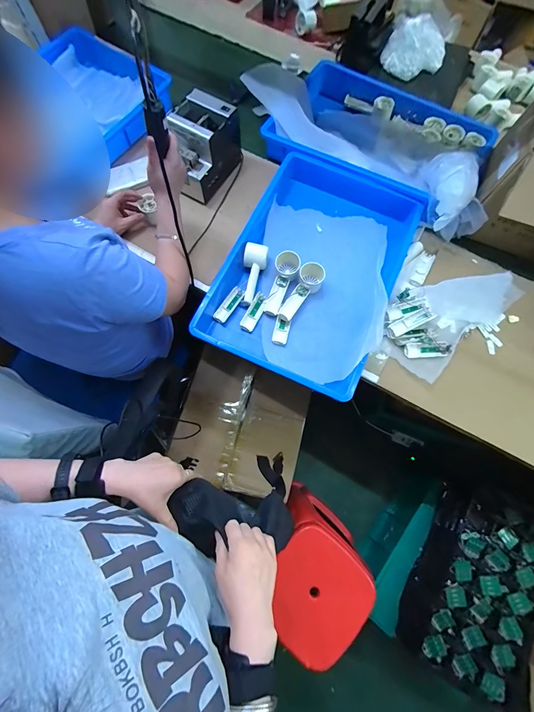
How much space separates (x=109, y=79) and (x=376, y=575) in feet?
5.949

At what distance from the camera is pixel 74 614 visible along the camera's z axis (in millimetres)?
197

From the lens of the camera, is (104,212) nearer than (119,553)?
No

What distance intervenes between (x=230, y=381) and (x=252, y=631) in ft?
2.542

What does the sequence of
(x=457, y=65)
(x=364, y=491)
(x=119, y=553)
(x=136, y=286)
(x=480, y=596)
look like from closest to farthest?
(x=119, y=553) < (x=136, y=286) < (x=480, y=596) < (x=457, y=65) < (x=364, y=491)

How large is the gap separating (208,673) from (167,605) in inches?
2.22

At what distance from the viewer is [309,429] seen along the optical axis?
1.412m

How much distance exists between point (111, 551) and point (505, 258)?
1.012 metres

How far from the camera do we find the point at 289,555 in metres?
0.831

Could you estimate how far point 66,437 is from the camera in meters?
0.560

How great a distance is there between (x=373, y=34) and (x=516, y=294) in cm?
86.8

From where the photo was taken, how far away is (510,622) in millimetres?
860

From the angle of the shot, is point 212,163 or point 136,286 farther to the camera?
point 212,163

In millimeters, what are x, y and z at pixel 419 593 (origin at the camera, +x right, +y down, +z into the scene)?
(475, 741, 938)

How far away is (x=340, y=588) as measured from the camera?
79.6 centimetres

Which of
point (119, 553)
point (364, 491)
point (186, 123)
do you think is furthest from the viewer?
point (364, 491)

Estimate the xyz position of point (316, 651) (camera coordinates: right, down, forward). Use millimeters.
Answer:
(124, 739, 750)

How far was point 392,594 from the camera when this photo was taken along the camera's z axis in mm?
980

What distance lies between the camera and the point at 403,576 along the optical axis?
99.8cm

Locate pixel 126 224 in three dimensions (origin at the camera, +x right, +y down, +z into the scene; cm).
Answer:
(-34.1, -32.0, 72.8)

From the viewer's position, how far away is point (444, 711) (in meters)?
1.034

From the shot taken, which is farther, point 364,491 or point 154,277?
point 364,491

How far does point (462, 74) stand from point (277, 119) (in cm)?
66.8
